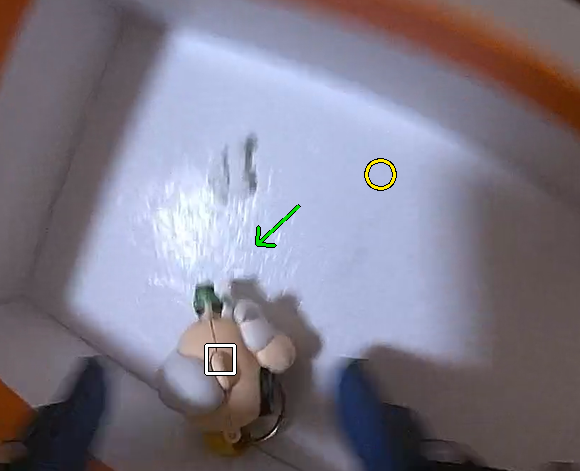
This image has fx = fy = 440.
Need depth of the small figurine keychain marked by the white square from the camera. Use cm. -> 11.4 cm
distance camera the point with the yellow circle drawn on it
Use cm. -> 13.1 cm
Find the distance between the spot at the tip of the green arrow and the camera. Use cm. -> 13.8 cm
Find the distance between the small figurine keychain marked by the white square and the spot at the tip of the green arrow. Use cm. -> 4.0 cm
